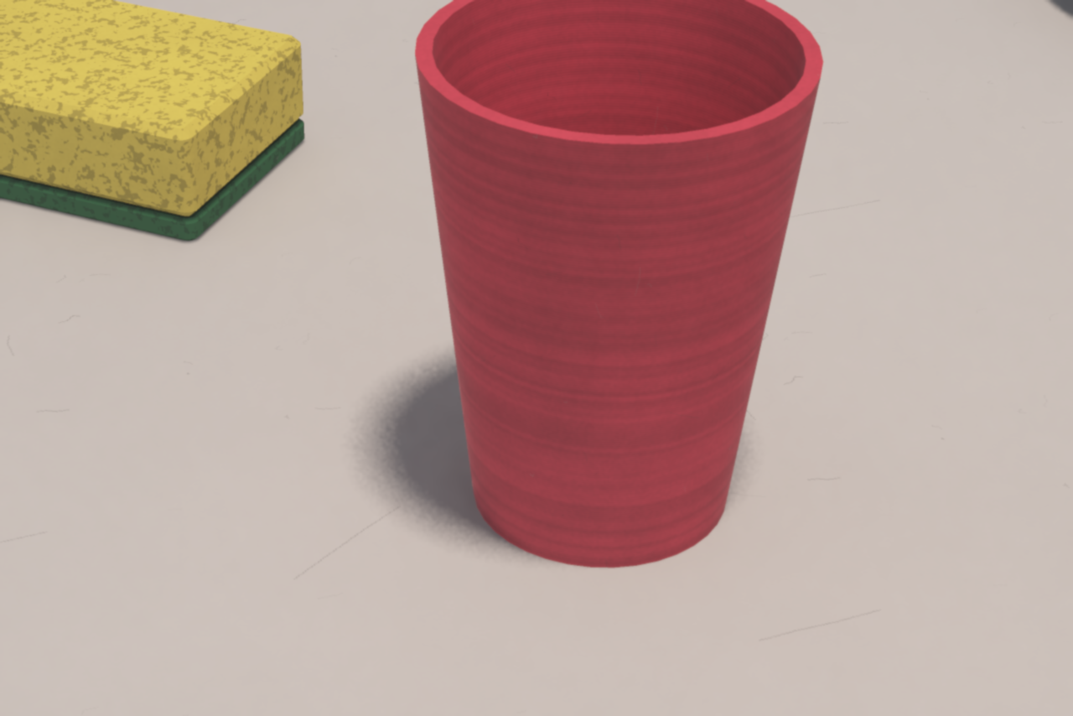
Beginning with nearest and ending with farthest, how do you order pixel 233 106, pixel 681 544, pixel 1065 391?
pixel 681 544 → pixel 1065 391 → pixel 233 106

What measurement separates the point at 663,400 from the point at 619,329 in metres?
0.019

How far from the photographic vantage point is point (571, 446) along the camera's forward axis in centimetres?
41.1

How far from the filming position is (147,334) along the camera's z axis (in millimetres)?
494

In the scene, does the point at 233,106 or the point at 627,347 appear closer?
the point at 627,347

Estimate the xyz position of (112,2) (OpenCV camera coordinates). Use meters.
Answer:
(-0.106, -0.089, 0.570)

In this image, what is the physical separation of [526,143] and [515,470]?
7.4 centimetres

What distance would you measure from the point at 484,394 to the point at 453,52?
0.204 ft

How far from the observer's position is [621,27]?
1.410ft

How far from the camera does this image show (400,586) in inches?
16.65

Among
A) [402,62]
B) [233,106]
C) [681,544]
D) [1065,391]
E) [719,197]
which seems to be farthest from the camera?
[402,62]

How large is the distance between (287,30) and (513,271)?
0.255 meters

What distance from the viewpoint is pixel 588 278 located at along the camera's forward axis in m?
0.386

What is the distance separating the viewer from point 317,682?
40.0cm

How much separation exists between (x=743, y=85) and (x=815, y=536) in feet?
0.286

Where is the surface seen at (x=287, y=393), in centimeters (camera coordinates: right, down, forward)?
(-5.2, 0.7, 47.6)

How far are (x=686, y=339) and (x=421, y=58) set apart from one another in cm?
6.7

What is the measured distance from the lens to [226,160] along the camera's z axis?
0.533 m

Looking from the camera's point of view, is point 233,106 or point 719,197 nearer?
point 719,197

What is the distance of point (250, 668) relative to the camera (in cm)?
40.3

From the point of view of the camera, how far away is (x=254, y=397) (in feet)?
1.556

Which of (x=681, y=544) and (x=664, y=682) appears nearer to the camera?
(x=664, y=682)

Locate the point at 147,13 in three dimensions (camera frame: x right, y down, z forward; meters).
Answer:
(-0.096, -0.085, 0.565)
